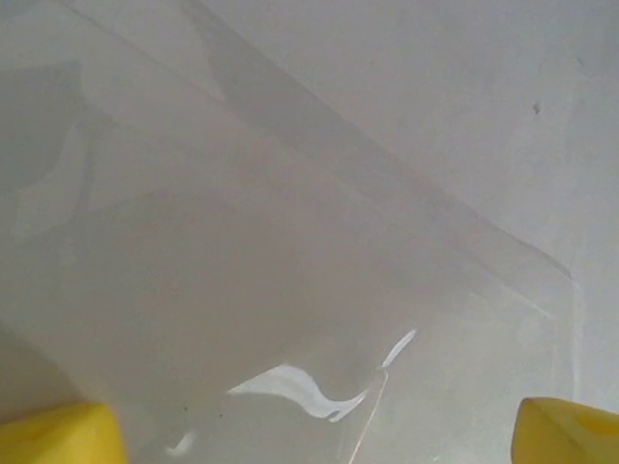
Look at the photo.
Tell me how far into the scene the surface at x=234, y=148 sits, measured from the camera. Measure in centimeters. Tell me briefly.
Roughly 9.7 centimetres.
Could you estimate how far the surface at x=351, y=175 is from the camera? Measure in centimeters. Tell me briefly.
Looks like 11.0 centimetres.
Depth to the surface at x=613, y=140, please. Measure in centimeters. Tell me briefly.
It's 15.4 centimetres away.
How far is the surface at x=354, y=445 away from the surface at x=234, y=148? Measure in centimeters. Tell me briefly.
My estimate is 6.6 centimetres.
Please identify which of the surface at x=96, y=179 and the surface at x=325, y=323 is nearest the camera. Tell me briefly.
The surface at x=96, y=179 is nearer the lens.
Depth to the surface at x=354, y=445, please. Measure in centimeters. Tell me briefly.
Estimated at 12.1 centimetres.
